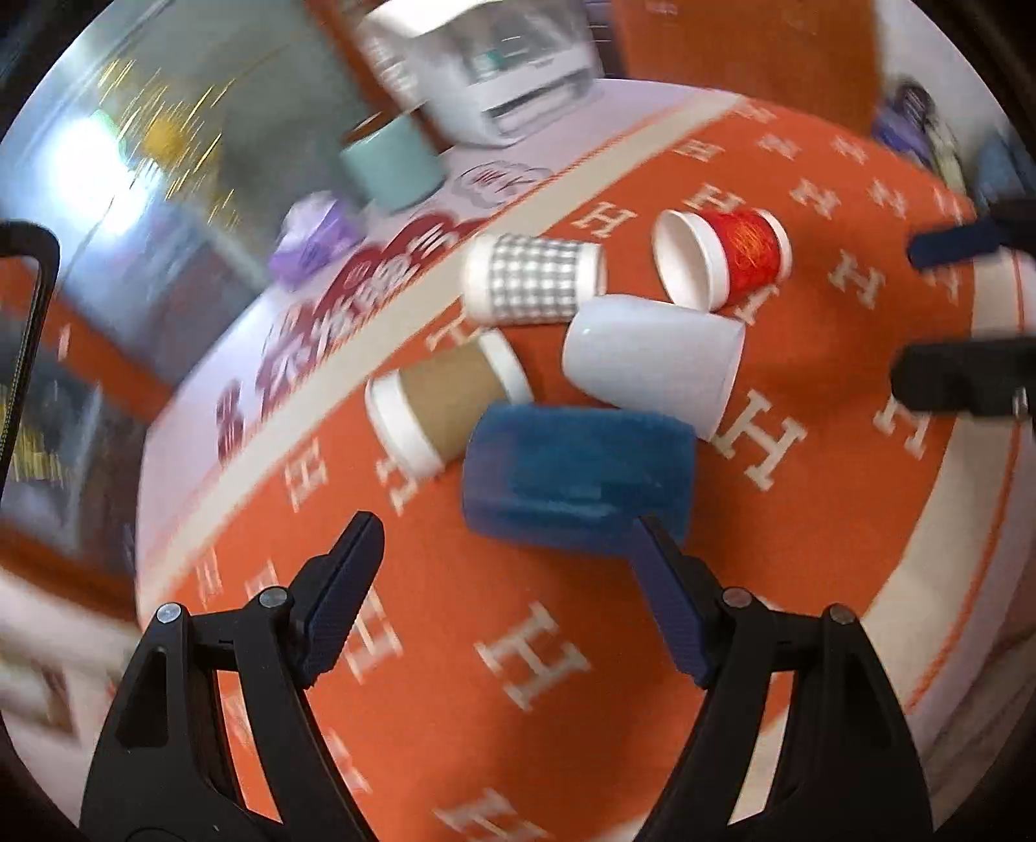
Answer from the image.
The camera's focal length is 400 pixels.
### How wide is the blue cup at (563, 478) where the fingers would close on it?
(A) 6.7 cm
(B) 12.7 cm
(A) 6.7 cm

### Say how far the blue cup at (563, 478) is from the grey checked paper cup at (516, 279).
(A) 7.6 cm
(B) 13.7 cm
(B) 13.7 cm

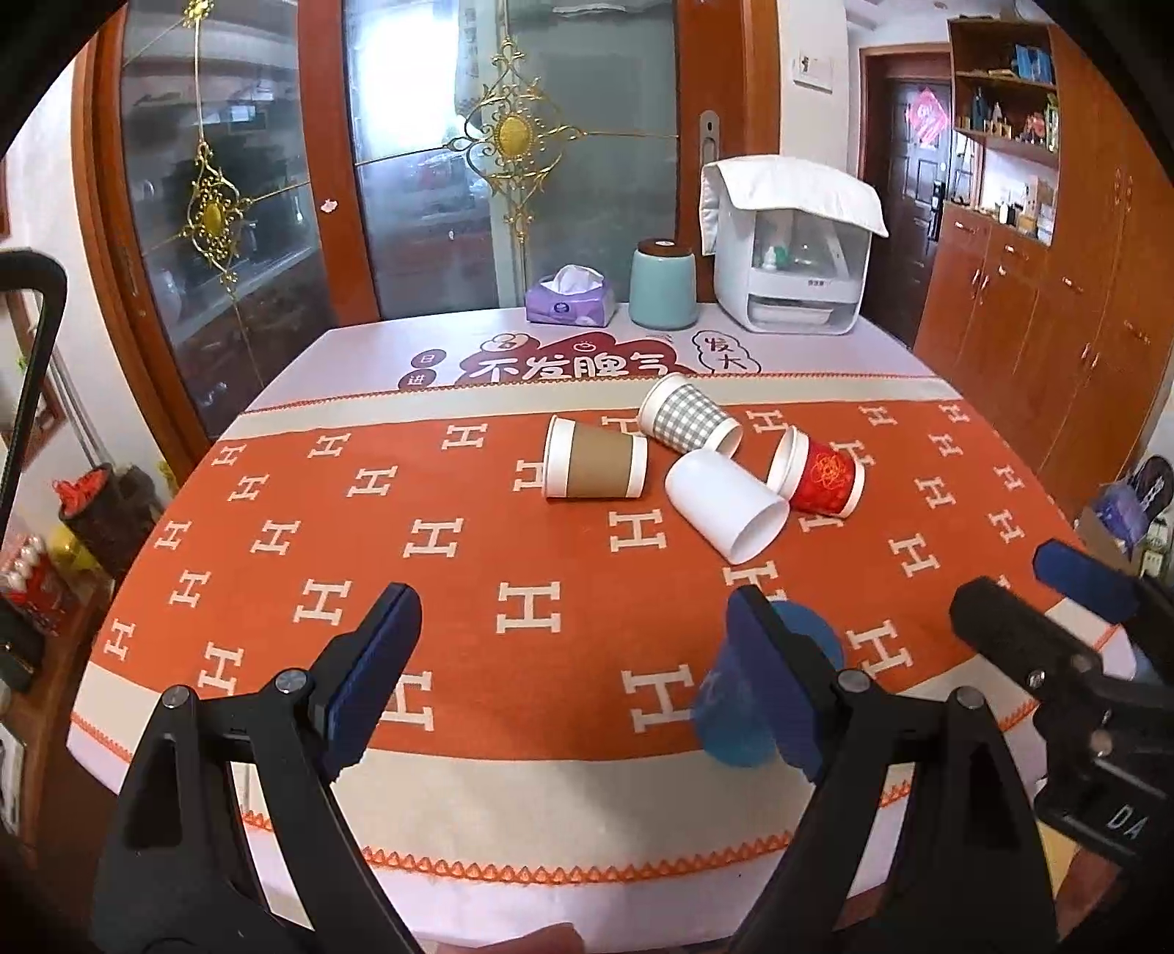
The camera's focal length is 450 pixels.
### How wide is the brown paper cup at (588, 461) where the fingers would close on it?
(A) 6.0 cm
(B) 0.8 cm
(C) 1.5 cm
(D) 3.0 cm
(A) 6.0 cm

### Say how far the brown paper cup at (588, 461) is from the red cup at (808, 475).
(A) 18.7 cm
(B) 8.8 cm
(A) 18.7 cm

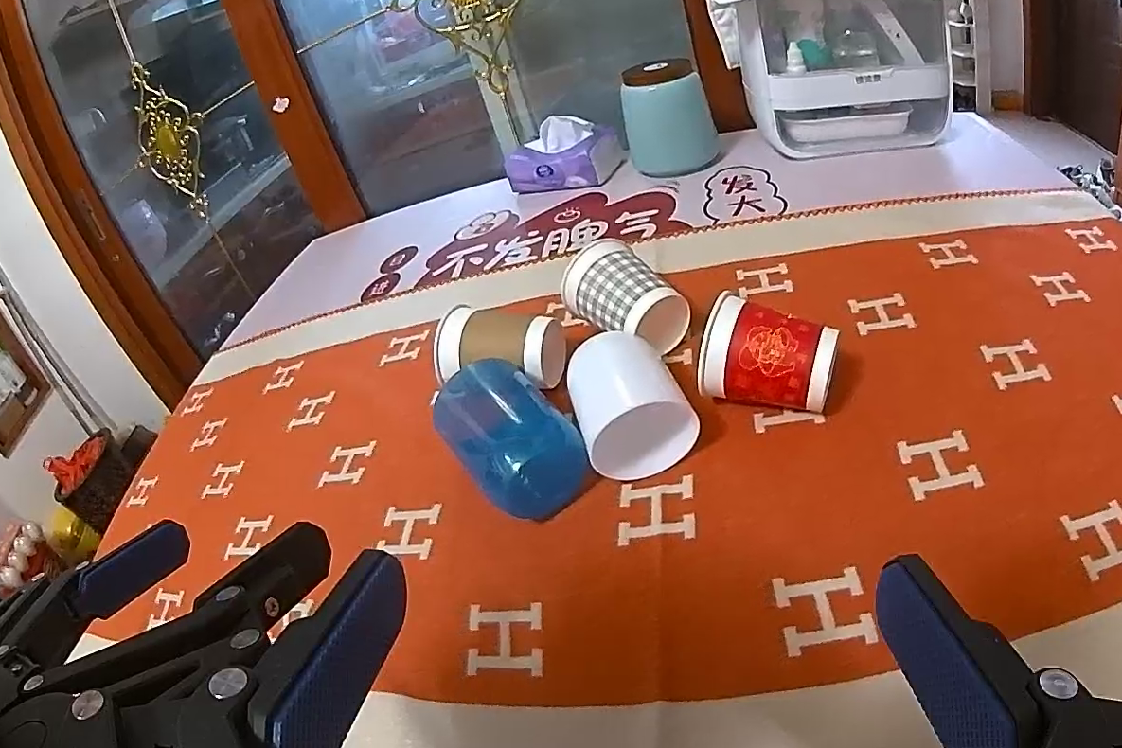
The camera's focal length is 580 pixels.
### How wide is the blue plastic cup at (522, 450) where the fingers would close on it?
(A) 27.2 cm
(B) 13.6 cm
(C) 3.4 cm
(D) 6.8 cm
(D) 6.8 cm

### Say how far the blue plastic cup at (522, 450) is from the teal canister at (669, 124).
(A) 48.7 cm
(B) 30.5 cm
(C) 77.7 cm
(A) 48.7 cm

